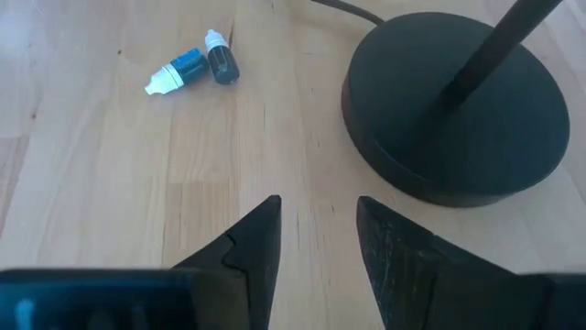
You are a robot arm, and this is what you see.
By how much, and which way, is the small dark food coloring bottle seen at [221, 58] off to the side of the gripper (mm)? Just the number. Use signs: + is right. -62
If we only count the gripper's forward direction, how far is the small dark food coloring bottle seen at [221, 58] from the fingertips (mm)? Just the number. 133
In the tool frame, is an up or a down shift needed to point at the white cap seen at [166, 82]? up
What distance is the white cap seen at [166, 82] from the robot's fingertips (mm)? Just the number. 162
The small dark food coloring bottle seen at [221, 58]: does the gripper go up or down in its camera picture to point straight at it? up
